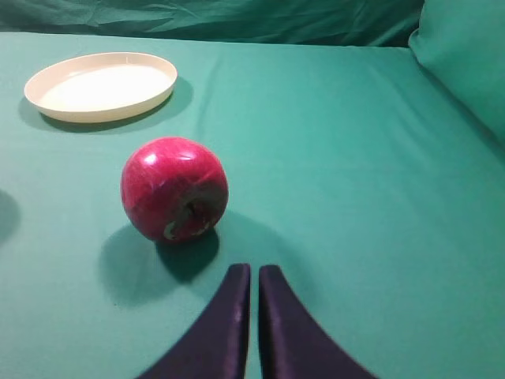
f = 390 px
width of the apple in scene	77 mm.
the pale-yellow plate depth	529 mm.
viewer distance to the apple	265 mm.
